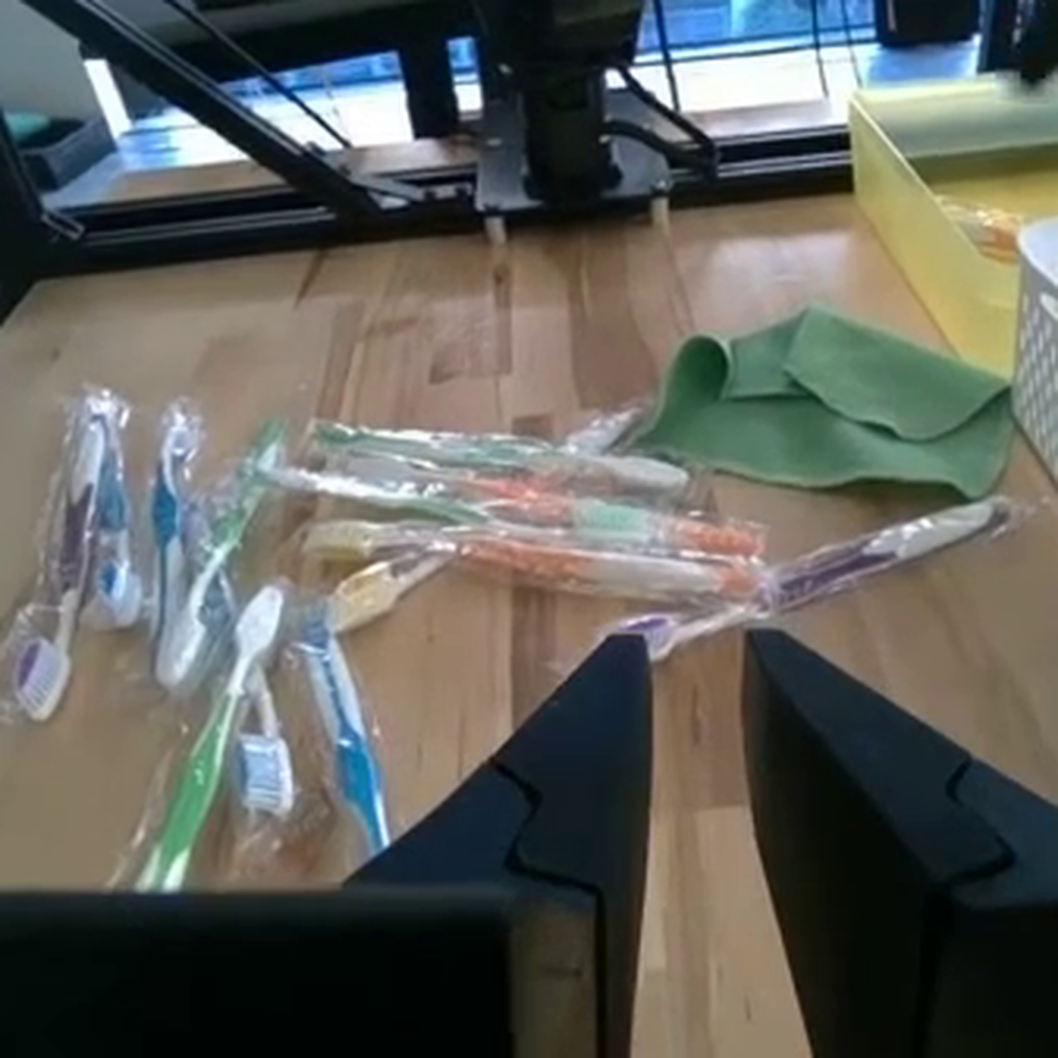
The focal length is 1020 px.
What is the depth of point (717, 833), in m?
0.312
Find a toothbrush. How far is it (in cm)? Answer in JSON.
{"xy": [205, 780], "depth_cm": 33.0}
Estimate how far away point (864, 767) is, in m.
0.073
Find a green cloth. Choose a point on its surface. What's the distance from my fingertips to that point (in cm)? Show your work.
Where the fingertips would meet: pixel (712, 665), depth ~ 10.9 cm
Green cloth: pixel (814, 403), depth ~ 47.5 cm
Ahead = object depth - fingertip depth = 47.5 - 10.9 = 36.6 cm
Right of the fingertips ~ 8.3 cm
Down from the fingertips ~ -6.0 cm
Total distance = sqrt(ahead**2 + right**2 + down**2) = sqrt(36.6**2 + 8.3**2 + (-6.0)**2) = 38.0 cm
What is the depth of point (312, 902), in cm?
3.5
